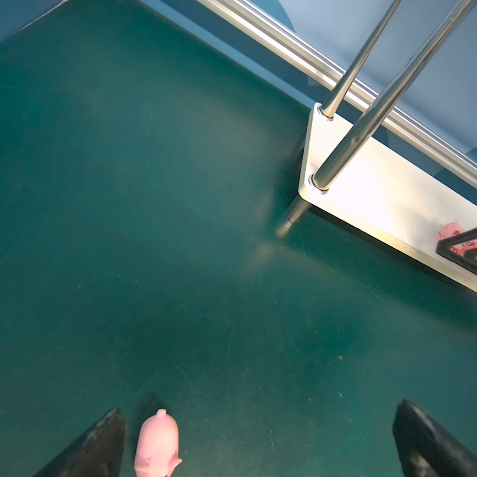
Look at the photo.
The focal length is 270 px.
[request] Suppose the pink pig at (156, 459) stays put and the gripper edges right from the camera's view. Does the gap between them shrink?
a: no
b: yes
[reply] a
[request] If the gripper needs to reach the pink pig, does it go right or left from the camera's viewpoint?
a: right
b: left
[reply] b
